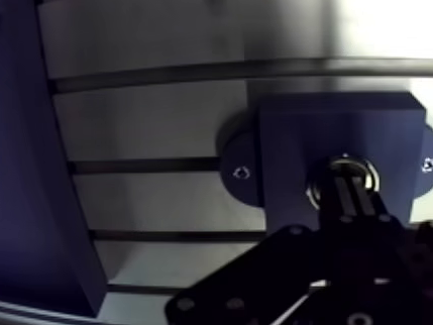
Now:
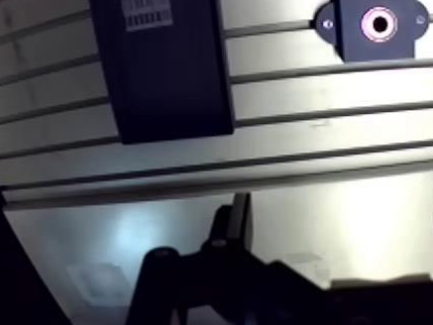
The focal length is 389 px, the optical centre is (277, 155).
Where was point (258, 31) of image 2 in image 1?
[127, 168]
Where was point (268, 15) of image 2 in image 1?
[142, 146]
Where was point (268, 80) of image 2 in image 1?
[150, 241]
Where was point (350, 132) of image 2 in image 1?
hidden
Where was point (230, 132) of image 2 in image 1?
[90, 313]
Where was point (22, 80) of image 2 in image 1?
out of view
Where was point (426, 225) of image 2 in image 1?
out of view
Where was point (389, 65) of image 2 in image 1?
hidden
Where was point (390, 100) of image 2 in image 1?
hidden
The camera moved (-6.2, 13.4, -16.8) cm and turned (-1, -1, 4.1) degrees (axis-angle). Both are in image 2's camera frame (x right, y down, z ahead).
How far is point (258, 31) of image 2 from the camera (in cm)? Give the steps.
Match in image 1: (127, 168)
Lens distortion: too large to triangulate
Estimated depth ~ 37.9 cm
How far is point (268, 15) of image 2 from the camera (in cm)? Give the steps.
Match in image 1: (142, 146)
Lens distortion: too large to triangulate
Estimated depth ~ 36.6 cm
